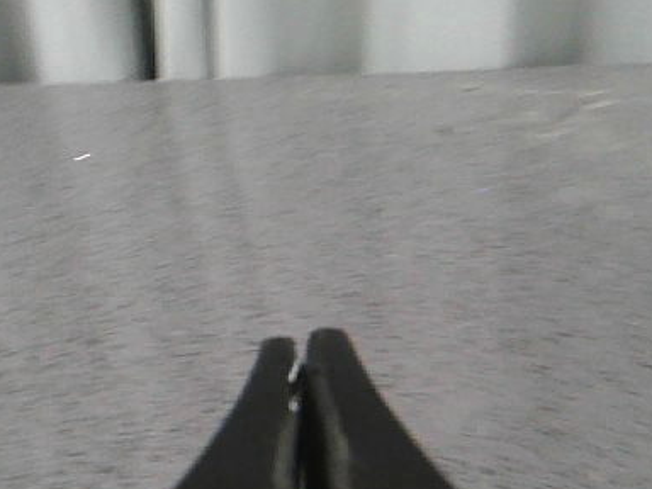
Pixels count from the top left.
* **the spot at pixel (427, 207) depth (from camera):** 0.465 m
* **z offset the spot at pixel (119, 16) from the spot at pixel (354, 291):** 0.245 m
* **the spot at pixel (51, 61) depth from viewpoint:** 0.682 m
